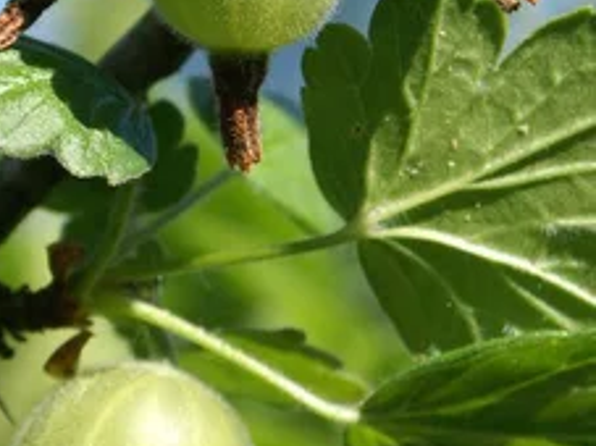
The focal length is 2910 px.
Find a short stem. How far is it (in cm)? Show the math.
Pixel: (227, 355)
Endpoints: (108, 295), (355, 421)
Span in pixels = sqrt((355 - 108)^2 + (421 - 295)^2) = 277 px
Real span ≈ 1.7 cm
Distance = focal length * real span / span in pixels = 2910 * 1.7 / 277 = 17.9 cm
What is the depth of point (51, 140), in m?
0.162
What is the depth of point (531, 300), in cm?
17.7
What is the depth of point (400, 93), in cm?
17.7
